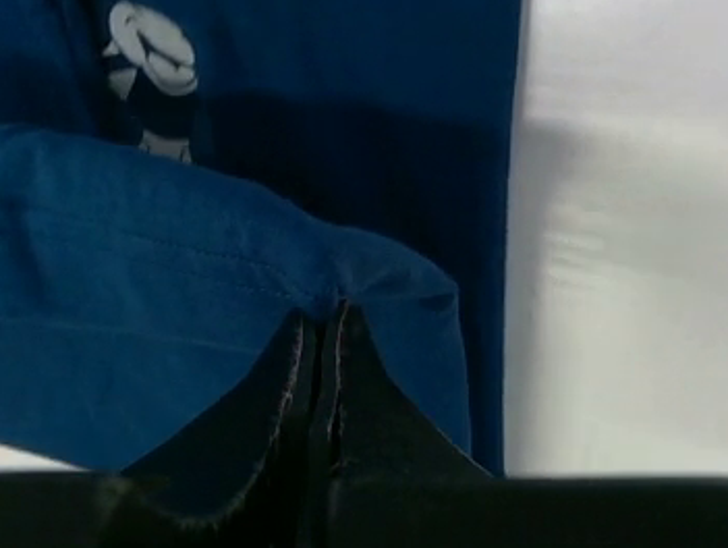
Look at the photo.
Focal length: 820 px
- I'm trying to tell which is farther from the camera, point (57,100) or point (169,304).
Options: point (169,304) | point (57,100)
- point (57,100)
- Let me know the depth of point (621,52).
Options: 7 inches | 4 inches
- 7 inches
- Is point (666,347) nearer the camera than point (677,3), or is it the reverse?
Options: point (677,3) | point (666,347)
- point (677,3)
